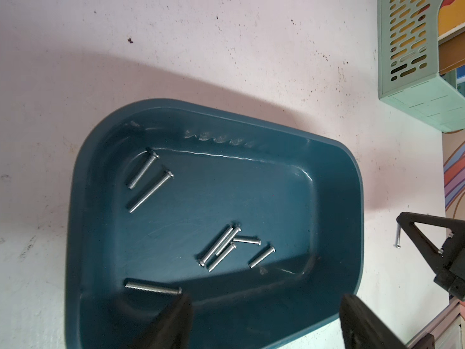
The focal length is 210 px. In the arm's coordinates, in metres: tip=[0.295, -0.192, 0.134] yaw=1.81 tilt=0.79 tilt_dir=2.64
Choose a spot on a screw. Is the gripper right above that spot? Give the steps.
Screw: at (167, 174)
Going straight down, the gripper lands at: (190, 255)
Offset right in the picture ≈ -0.023 m
Offset up in the picture ≈ 0.067 m
Picture right, in the arm's axes = (cos(yaw), sin(yaw)) = (cos(1.81), sin(1.81)) = (-0.237, 0.972)
Picture up, in the arm's axes = (-sin(yaw), cos(yaw)) = (-0.972, -0.237)
Move = offset right × picture right + offset up × picture up = -0.023 × (-0.237, 0.972) + 0.067 × (-0.972, -0.237) = (-0.060, -0.038) m
Target = tip + move = (0.295, -0.192) + (-0.060, -0.038) = (0.235, -0.230) m
Length of the move = √((-0.060)² + (-0.038)²) = 0.071 m
Lined up (within 0.02 m)? 0.071 ≥ 0.02, so no
